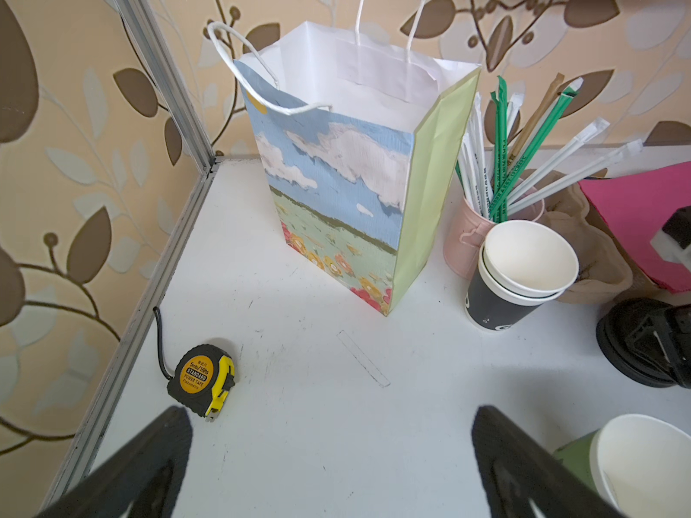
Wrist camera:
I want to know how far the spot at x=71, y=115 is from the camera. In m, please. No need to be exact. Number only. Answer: 0.37
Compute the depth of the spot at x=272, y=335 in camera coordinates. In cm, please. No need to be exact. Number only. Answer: 41
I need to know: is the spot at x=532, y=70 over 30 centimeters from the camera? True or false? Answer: true
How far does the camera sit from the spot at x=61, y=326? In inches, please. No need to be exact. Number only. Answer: 14
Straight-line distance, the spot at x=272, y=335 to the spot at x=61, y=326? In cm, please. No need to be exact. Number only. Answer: 27
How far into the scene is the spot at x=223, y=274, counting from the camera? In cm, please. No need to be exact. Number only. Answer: 47
